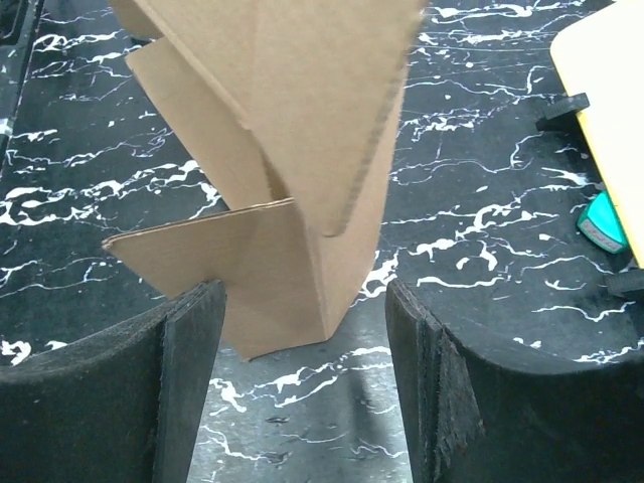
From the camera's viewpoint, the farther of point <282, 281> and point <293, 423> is point <293, 423>.
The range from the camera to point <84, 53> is 417 millimetres.
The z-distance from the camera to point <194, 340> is 117 millimetres.
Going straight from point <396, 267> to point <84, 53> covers 399 millimetres.
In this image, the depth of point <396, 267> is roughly 294 millimetres.
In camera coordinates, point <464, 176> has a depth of 326 millimetres.
